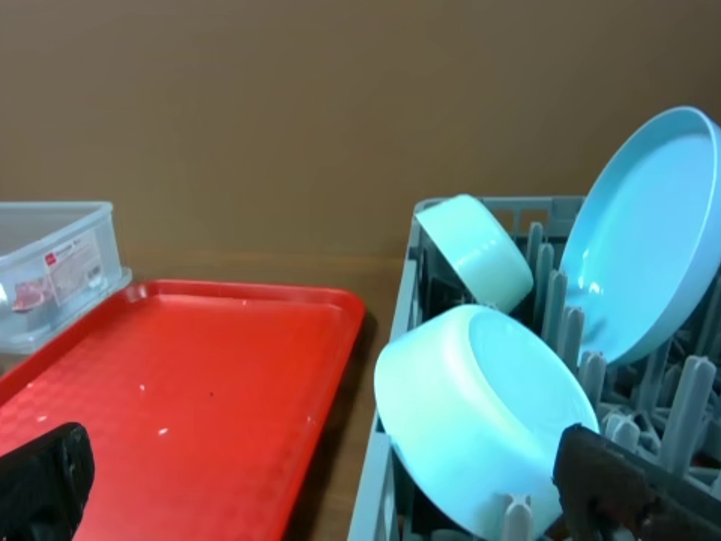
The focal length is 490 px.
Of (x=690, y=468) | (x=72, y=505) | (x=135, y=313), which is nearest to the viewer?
(x=72, y=505)

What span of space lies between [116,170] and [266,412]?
48.3 centimetres

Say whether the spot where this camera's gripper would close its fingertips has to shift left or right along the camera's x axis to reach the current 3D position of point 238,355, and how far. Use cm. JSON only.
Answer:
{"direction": "left", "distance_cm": 10.8}

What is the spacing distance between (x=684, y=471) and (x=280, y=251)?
508 mm

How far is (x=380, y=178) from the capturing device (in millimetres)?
609

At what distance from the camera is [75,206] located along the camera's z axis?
588 mm

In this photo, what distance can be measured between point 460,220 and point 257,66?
1.146 ft

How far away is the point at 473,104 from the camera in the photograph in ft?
1.82

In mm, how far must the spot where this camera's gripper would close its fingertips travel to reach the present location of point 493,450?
129

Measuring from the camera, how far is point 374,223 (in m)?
0.63

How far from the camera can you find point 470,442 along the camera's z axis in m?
0.20

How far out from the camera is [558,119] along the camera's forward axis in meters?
0.54

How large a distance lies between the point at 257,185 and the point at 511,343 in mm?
470

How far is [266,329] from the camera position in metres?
0.49

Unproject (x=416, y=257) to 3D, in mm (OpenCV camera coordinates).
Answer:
(45, -10, 396)

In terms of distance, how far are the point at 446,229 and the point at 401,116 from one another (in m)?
0.24

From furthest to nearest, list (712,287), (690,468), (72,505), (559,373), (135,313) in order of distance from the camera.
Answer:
(135,313) → (712,287) → (690,468) → (559,373) → (72,505)

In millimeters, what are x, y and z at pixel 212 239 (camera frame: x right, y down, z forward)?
(-215, -45, 694)

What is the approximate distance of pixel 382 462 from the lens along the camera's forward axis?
207mm

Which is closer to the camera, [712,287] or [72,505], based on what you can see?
[72,505]

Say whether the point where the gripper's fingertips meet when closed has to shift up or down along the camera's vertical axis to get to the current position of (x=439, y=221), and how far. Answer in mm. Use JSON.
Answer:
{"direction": "up", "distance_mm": 73}

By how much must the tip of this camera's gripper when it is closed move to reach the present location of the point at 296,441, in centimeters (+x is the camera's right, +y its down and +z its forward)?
(-3.9, 8.9, 25.7)

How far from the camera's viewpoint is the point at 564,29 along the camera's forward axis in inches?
20.00

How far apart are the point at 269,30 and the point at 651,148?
0.42 meters

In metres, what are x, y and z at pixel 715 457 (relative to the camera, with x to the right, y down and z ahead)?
(0.224, 0.118, 0.323)

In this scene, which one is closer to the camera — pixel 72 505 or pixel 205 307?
pixel 72 505
